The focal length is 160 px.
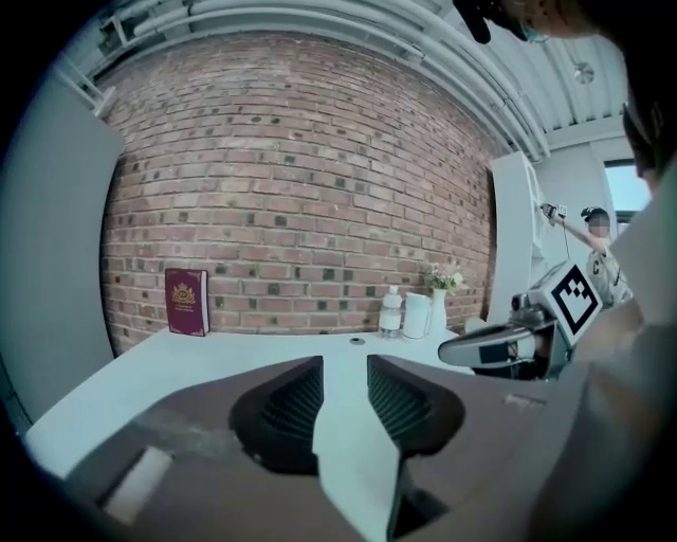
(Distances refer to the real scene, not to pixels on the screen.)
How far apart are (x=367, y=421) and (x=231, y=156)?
0.84 metres

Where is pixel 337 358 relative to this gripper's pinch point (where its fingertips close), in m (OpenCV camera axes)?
(-0.022, 0.187, 0.319)

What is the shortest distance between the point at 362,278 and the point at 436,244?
431 mm

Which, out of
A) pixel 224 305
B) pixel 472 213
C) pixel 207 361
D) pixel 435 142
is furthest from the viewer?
pixel 472 213

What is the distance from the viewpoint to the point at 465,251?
796 millimetres

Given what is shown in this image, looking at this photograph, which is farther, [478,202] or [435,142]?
[478,202]

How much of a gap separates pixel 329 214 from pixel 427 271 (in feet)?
1.70

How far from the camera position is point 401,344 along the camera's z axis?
1.720 ft

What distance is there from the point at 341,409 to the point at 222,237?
585 mm

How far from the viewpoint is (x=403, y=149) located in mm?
612

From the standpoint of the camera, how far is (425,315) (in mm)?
530

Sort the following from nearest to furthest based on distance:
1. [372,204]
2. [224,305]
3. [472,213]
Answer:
[224,305], [372,204], [472,213]

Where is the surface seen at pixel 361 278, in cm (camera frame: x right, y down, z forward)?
(7.2, 1.6, 61.4)

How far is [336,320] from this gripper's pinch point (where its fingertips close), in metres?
0.51

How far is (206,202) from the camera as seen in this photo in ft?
1.38

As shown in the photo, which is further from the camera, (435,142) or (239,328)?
(435,142)

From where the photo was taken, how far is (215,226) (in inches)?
17.38

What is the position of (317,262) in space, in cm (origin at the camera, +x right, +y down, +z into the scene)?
(-8.8, -4.5, 55.9)

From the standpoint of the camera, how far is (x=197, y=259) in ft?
1.42

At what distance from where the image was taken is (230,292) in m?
0.48

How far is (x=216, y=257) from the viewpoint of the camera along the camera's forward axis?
45.4cm

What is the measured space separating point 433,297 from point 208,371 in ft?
2.61

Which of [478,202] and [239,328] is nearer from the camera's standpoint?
[239,328]

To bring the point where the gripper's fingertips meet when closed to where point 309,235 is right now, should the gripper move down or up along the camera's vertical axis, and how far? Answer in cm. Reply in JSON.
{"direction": "up", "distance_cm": 19.0}

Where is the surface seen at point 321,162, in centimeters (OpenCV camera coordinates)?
(-8.0, -41.8, 52.0)

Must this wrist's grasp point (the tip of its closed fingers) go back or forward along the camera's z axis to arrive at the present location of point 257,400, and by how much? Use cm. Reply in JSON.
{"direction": "back", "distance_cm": 6.0}

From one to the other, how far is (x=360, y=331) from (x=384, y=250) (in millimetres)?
349
